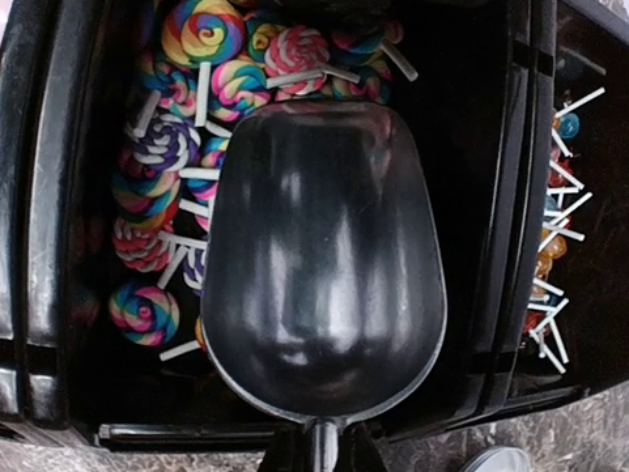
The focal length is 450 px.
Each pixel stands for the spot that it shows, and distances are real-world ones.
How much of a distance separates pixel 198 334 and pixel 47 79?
109mm

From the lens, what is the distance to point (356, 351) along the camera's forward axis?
0.295 ft

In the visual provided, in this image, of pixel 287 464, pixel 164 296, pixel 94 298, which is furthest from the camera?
pixel 164 296

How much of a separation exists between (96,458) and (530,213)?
19.6 centimetres

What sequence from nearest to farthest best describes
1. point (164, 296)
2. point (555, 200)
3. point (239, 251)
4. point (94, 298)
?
point (239, 251) < point (94, 298) < point (164, 296) < point (555, 200)

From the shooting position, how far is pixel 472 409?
12.3 centimetres

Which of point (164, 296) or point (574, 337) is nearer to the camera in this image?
point (164, 296)

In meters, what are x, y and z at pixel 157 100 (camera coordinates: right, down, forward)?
(-0.050, -0.043, 0.133)

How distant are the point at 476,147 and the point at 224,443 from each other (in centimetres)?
12.1

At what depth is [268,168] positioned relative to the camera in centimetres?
10.2

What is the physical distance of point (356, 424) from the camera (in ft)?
0.296

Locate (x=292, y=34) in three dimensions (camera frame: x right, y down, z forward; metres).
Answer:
(-0.007, -0.066, 0.136)

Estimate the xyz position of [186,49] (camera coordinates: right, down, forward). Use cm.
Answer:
(-4.1, -5.9, 12.9)

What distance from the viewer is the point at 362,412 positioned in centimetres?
8.8

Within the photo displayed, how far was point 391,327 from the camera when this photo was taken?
0.093 metres

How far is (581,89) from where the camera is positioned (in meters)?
0.187

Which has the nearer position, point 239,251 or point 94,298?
point 239,251

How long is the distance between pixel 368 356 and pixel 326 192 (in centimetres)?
3.6

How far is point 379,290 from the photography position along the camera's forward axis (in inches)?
3.69

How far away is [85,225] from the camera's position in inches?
3.95

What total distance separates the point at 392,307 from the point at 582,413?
1.169 ft

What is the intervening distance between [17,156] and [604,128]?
0.247 metres

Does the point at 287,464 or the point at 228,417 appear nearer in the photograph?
the point at 287,464
